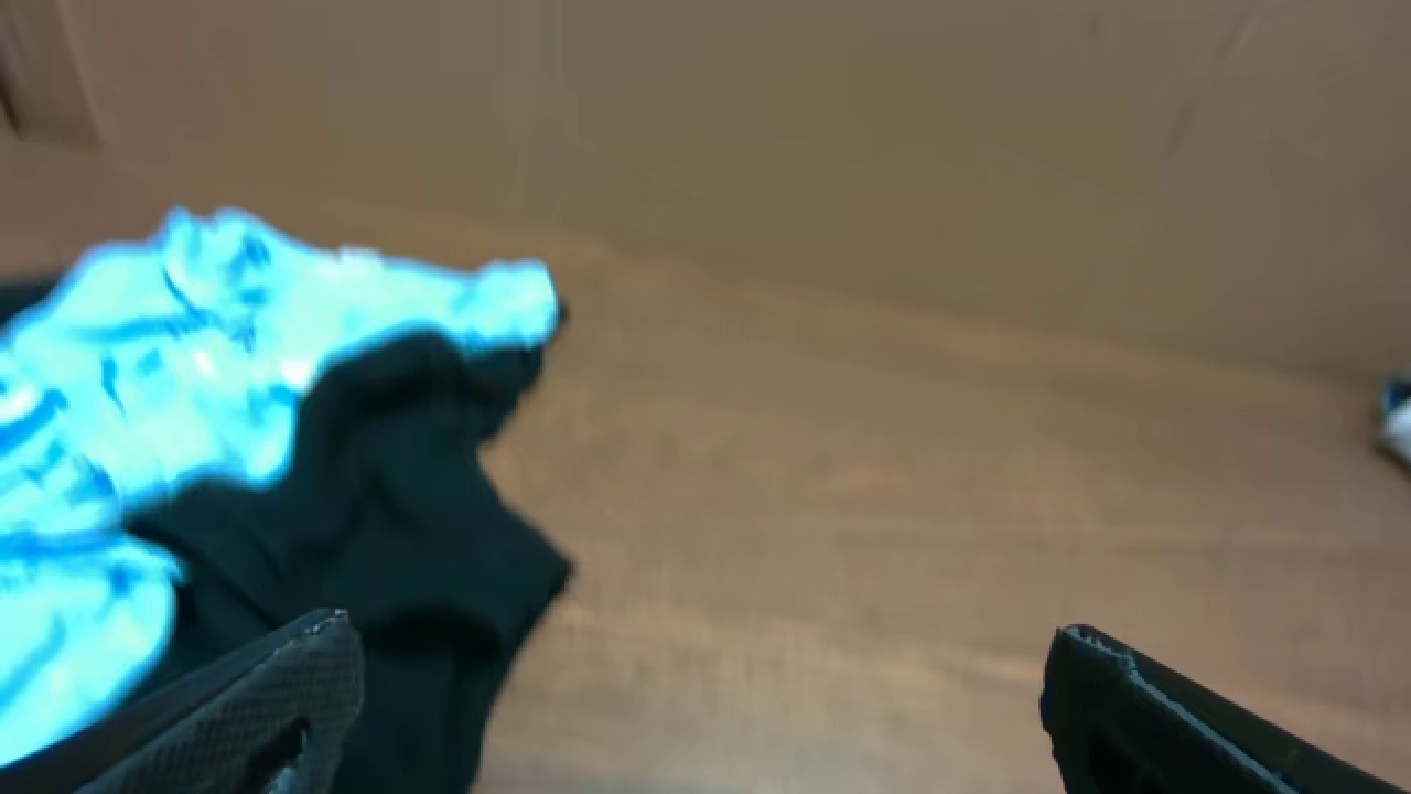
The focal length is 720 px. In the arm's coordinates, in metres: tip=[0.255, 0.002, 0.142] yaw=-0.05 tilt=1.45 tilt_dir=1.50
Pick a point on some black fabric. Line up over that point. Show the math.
Black fabric: at (419, 541)
Spot straight below the gripper: below the image
Error right in the image ≈ -0.086 m
Error up in the image ≈ 0.141 m
Image right, in the arm's axes = (cos(yaw), sin(yaw)) = (cos(-0.05), sin(-0.05)) = (0.999, -0.050)
Image up, in the arm's axes = (-sin(yaw), cos(yaw)) = (0.050, 0.999)
Move = error right · image right + error up · image up = -0.086 · (0.999, -0.050) + 0.141 · (0.050, 0.999) = (-0.079, 0.145) m
Goal = tip + move = (0.255, 0.002) + (-0.079, 0.145) = (0.176, 0.147) m
Distance to move = √((-0.079)² + 0.145²) = 0.165 m
Already lined up (within 0.02 m)? 0.165 ≥ 0.02, so no
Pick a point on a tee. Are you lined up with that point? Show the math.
Tee: at (199, 378)
Spot straight below the gripper: below the image
Error right in the image ≈ -0.198 m
Error up in the image ≈ 0.196 m
Image right, in the arm's axes = (cos(yaw), sin(yaw)) = (cos(-0.05), sin(-0.05)) = (0.999, -0.050)
Image up, in the arm's axes = (-sin(yaw), cos(yaw)) = (0.050, 0.999)
Move = error right · image right + error up · image up = -0.198 · (0.999, -0.050) + 0.196 · (0.050, 0.999) = (-0.188, 0.206) m
Goal = tip + move = (0.255, 0.002) + (-0.188, 0.206) = (0.067, 0.208) m
Distance to move = √((-0.188)² + 0.206²) = 0.279 m
Lined up (within 0.02 m)? 0.279 ≥ 0.02, so no
